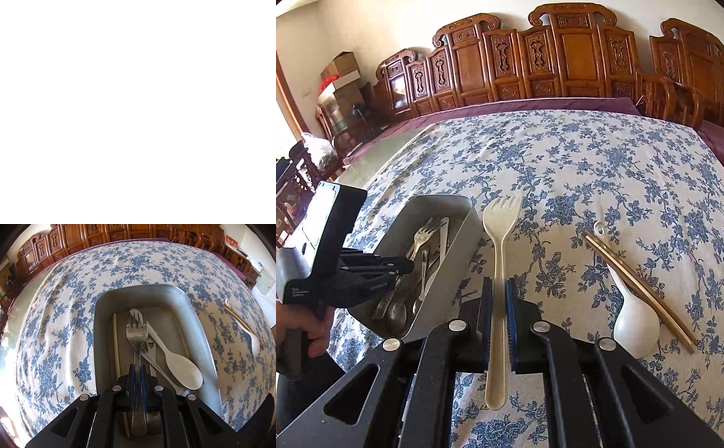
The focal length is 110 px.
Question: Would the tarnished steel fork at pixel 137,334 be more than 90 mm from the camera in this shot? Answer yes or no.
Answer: yes

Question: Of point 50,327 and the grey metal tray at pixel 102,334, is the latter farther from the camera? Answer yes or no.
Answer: no

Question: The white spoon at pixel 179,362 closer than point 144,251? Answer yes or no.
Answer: yes

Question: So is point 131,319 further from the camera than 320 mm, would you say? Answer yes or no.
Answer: no

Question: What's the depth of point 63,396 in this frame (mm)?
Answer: 125

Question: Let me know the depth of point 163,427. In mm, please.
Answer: 46

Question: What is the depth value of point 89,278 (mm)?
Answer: 232

